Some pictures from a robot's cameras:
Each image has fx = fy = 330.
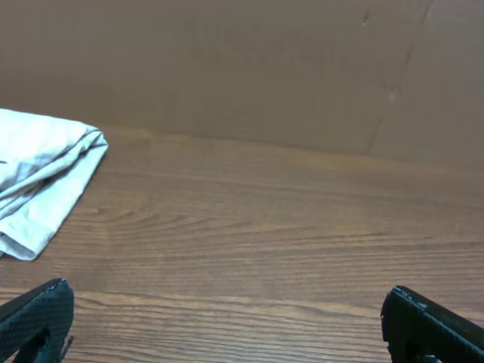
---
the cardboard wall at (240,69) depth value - 21.8 in
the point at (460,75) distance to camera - 23.4 in
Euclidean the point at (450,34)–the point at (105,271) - 24.9 in
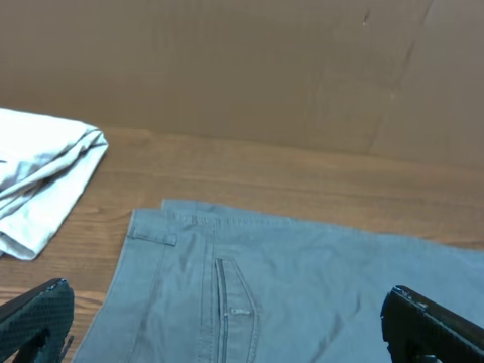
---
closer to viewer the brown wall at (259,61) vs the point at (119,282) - The point at (119,282)
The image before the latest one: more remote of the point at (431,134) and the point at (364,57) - The point at (431,134)
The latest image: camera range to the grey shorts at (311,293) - 12.7 in
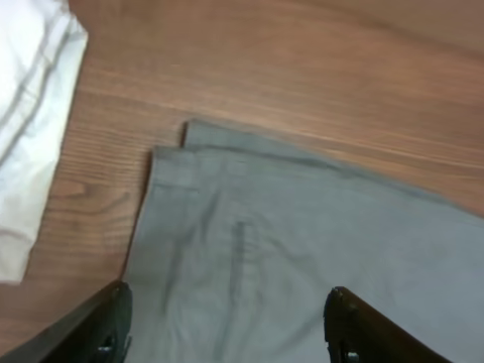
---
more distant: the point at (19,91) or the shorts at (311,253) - The shorts at (311,253)
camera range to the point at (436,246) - 15.5 in
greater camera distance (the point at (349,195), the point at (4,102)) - The point at (349,195)
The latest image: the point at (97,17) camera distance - 12.0 in
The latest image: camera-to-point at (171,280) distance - 11.8 in
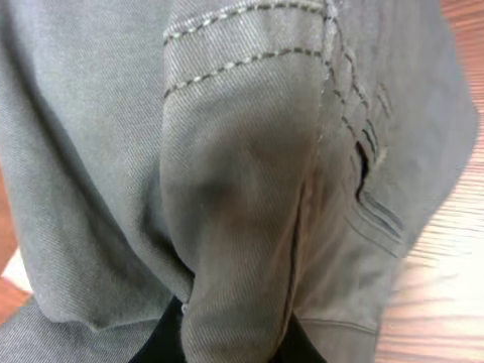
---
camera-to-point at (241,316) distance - 2.6 in
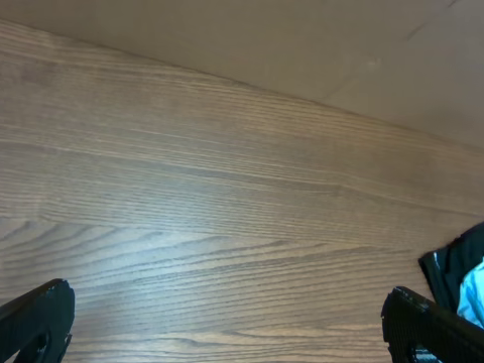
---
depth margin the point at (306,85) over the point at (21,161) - 7.2 in
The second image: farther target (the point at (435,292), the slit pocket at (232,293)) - The point at (435,292)
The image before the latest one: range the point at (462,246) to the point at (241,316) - 10.5 in
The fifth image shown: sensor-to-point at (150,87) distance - 18.4 in
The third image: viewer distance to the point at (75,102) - 11.5 in
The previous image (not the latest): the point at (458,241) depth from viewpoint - 10.5 in
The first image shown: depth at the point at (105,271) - 11.8 in
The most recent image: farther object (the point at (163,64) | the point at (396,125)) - The point at (396,125)
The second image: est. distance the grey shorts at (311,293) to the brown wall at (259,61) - 15.1 in
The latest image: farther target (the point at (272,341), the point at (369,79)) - The point at (369,79)
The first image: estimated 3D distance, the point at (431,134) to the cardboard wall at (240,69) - 15.8 in
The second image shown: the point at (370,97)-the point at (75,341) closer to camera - The point at (75,341)
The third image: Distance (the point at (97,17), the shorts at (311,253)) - 12.4 in
